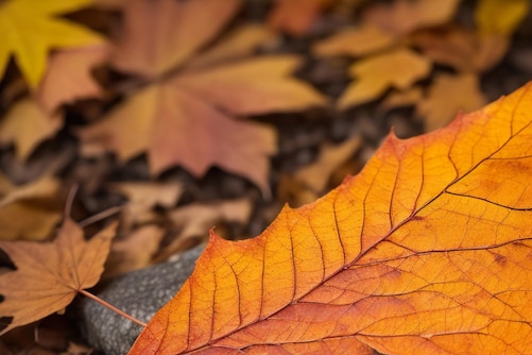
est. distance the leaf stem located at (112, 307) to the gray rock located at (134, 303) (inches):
1.7
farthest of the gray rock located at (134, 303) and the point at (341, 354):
gray rock located at (134, 303)
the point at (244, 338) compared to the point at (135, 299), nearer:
point at (244, 338)
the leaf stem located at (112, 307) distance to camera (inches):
18.1
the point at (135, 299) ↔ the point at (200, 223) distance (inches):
4.7
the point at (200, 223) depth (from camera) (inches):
24.3
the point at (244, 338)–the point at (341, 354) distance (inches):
1.6
